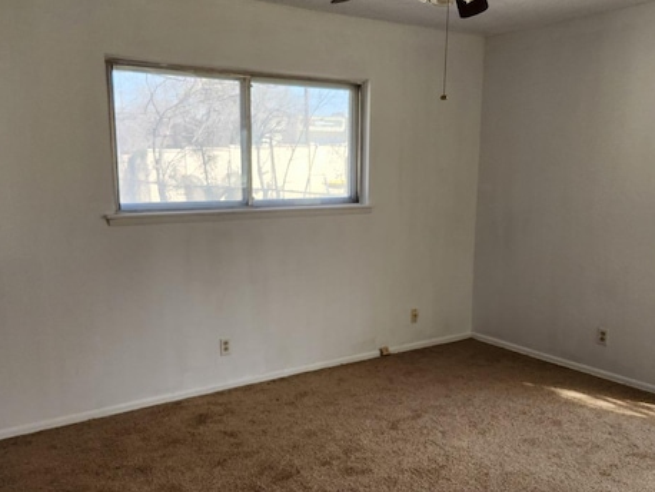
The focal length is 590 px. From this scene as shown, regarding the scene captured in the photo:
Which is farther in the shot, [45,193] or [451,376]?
[451,376]

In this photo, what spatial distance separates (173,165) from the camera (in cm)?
355

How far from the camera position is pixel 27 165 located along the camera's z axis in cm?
304

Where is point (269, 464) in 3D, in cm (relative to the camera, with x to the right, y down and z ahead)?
(-28, 106, 283)

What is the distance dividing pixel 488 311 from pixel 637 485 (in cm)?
230

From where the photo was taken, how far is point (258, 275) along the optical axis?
3.86 m

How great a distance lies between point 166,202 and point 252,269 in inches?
27.4

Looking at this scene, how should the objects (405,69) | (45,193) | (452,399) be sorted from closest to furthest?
(45,193)
(452,399)
(405,69)

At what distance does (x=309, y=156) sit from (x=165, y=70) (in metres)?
1.11

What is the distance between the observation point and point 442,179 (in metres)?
4.71

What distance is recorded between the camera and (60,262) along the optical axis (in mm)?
3168

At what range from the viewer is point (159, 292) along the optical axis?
3497 mm

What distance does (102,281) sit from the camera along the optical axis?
10.8ft

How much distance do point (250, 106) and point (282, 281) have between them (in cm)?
115

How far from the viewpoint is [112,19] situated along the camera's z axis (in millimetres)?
3204

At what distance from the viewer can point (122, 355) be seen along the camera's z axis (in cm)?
341

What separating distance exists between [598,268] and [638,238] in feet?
1.11

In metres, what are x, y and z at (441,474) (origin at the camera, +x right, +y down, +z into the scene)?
(0.53, 1.08, 2.76)

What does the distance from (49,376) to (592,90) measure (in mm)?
3844

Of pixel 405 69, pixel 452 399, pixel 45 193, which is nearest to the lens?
pixel 45 193

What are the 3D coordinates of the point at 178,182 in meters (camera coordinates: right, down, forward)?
(-0.91, -0.38, 3.58)

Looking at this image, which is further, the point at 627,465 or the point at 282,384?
the point at 282,384
